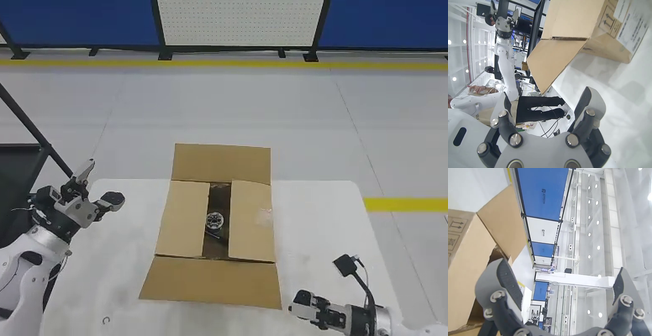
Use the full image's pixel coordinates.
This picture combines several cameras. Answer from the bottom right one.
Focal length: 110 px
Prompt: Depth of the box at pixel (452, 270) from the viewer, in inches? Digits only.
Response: 8.1

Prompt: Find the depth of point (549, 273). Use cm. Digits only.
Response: 645.6

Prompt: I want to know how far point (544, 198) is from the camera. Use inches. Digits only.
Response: 105.4

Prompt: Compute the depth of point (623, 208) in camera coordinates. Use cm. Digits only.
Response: 514.8

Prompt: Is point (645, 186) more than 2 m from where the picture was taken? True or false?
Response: true

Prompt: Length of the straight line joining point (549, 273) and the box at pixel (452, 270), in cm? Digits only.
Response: 636.7

